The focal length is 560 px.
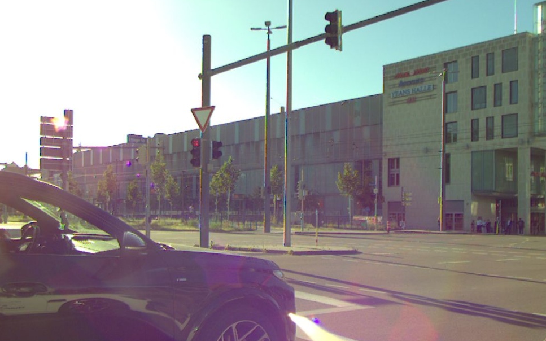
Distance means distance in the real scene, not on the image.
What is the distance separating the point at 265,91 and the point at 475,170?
3663 centimetres

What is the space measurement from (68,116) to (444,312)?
28.4 meters

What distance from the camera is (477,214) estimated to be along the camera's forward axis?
71002mm

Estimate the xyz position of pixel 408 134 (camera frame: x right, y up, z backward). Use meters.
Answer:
(16.74, 4.32, -74.99)

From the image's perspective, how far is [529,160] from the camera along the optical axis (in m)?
73.8

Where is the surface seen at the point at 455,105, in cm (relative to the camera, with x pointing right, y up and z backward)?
(2108, 723, -7118)

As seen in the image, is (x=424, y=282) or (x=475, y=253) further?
(x=475, y=253)

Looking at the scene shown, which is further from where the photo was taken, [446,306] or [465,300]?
[465,300]

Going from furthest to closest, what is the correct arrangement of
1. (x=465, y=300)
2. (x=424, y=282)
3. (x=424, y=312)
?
(x=424, y=282), (x=465, y=300), (x=424, y=312)

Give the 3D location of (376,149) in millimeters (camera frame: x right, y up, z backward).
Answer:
(13498, 2608, -78469)

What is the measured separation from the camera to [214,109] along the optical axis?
54.2 feet

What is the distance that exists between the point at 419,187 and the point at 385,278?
6393cm

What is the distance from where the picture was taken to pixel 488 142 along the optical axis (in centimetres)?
6815

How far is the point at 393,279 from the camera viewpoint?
1123 centimetres

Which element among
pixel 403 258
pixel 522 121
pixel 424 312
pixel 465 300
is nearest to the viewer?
pixel 424 312

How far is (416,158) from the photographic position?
74.1m

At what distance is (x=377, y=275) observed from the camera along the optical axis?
39.2ft

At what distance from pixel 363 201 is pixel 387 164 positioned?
620 cm

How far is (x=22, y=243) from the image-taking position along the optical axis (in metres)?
4.10

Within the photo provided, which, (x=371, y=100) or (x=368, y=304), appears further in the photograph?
(x=371, y=100)

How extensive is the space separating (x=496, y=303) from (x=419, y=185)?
66.1 meters

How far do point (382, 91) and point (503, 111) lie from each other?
51.4 feet

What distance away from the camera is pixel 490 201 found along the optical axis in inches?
2894
